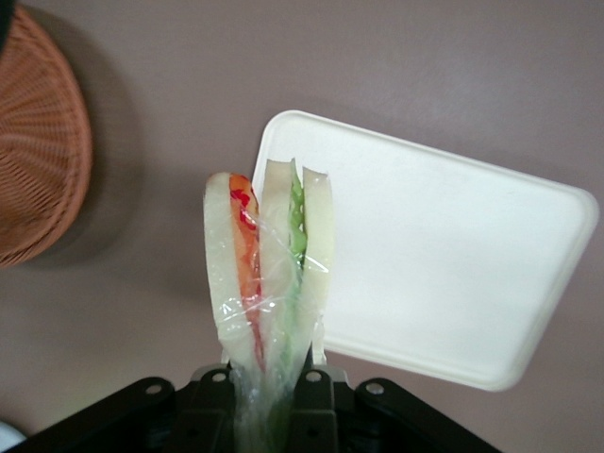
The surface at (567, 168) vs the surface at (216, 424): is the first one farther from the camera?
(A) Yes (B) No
(A) Yes
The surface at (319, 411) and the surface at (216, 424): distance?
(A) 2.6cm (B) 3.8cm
(A) 2.6cm
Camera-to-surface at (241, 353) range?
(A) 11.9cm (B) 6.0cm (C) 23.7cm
(A) 11.9cm
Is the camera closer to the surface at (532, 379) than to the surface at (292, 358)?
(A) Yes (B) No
(B) No
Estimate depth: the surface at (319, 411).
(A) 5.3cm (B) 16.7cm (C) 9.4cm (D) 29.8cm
(C) 9.4cm
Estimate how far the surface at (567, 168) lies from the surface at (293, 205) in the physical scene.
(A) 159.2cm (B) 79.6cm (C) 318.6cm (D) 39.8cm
(D) 39.8cm
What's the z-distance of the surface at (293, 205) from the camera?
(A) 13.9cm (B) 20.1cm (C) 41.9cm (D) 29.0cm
(A) 13.9cm
